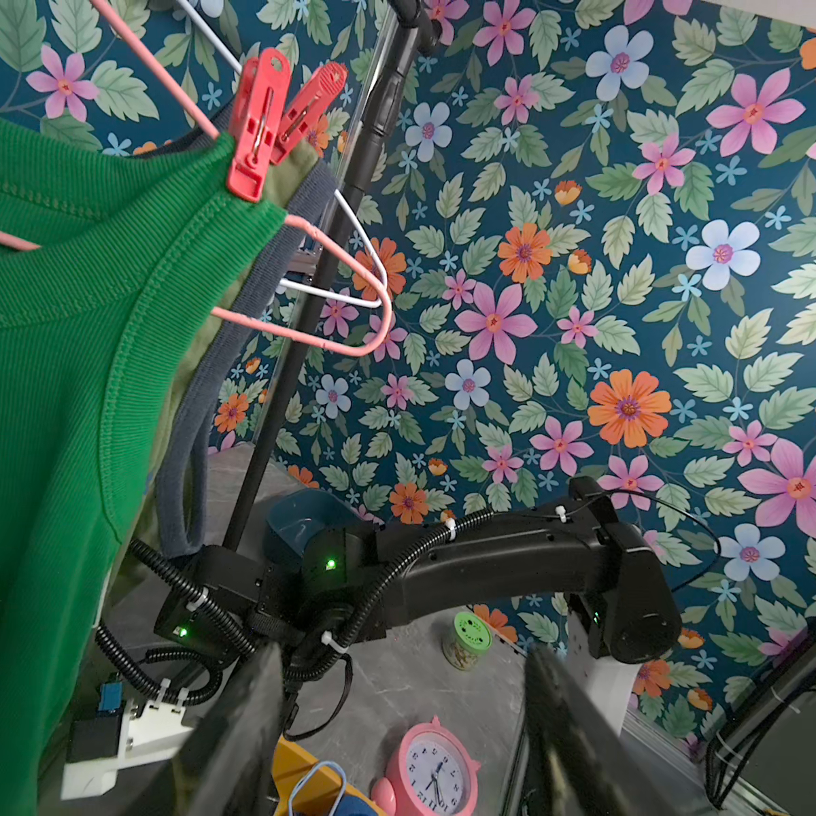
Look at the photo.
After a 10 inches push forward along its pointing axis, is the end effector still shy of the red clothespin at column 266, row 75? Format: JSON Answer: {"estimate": false}
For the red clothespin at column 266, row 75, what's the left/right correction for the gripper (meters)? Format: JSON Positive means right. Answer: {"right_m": -0.06}
